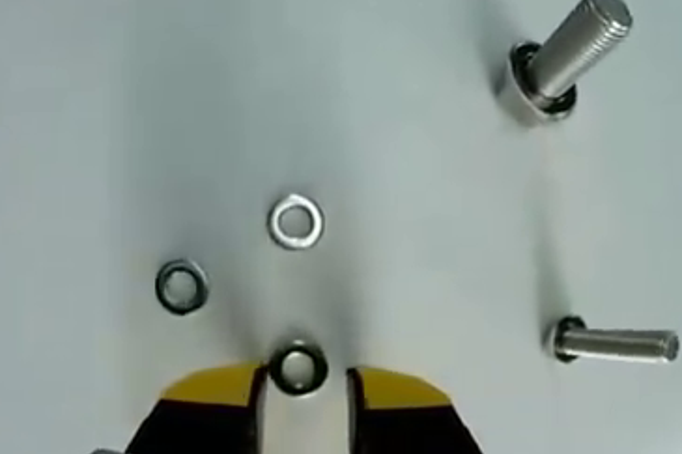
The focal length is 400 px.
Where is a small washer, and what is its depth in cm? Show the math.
Location: (298, 202)
Endpoints: (268, 222), (322, 222)
Span in pixels = 322 - 268 = 54 px
True span: about 1.8 cm
Depth = focal length * true span / span in pixels = 400 * 1.8 / 54 = 13.3 cm
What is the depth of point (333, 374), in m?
0.122
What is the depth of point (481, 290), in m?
0.128
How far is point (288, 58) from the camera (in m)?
0.152
